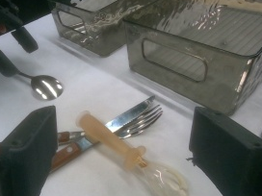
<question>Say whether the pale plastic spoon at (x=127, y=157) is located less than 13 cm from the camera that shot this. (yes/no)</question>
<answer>No.</answer>
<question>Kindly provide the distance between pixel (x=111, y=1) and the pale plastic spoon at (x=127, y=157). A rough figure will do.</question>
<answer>40 cm.</answer>
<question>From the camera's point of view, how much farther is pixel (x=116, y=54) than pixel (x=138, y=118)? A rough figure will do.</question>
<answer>11 cm.</answer>
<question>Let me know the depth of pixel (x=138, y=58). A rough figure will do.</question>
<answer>28 cm.</answer>
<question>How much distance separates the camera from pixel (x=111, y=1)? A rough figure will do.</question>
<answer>48 cm.</answer>
